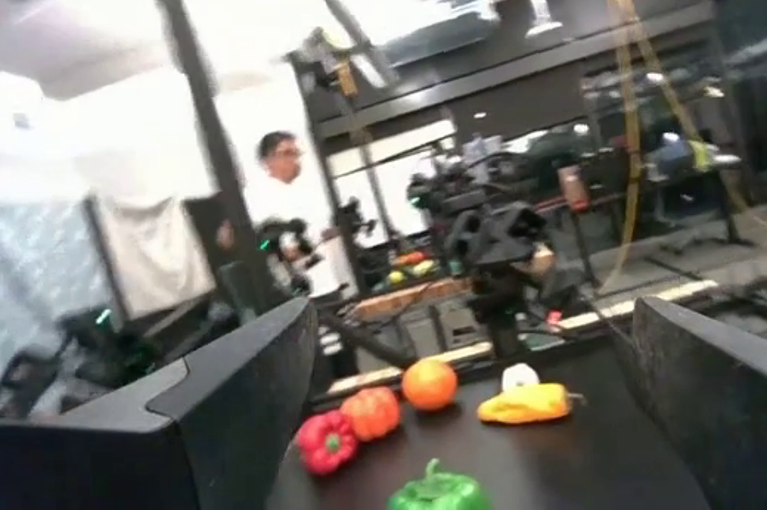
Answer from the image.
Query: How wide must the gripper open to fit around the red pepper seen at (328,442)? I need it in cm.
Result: 6.6 cm
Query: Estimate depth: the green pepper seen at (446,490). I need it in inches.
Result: 14.1 in
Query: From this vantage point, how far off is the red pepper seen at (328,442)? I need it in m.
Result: 0.591 m
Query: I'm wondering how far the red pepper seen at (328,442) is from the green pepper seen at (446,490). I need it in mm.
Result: 281 mm
